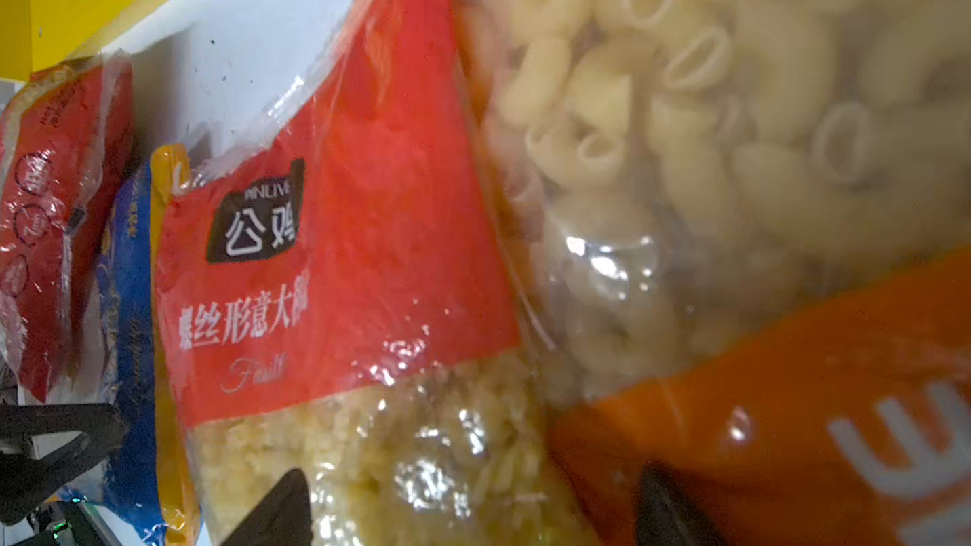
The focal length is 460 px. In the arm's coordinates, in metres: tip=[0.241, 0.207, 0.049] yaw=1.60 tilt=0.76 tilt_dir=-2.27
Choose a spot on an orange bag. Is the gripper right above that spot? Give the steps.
Orange bag: pixel (896, 447)
Where the gripper would land: (477, 493)
Offset right in the image: about 0.065 m
Offset up in the image: about 0.023 m
Image right, in the arm's axes = (cos(yaw), sin(yaw)) = (cos(1.60), sin(1.60)) = (-0.029, 1.000)
Image up, in the arm's axes = (-sin(yaw), cos(yaw)) = (-1.000, -0.029)
Move = offset right * image right + offset up * image up = 0.065 * (-0.029, 1.000) + 0.023 * (-1.000, -0.029) = (-0.025, 0.064) m
New position = tip + move = (0.241, 0.207) + (-0.025, 0.064) = (0.216, 0.271) m
Distance to move = sqrt((-0.025)^2 + 0.064^2) = 0.069 m
Lined up (within 0.02 m)? 0.069 >= 0.02, so no
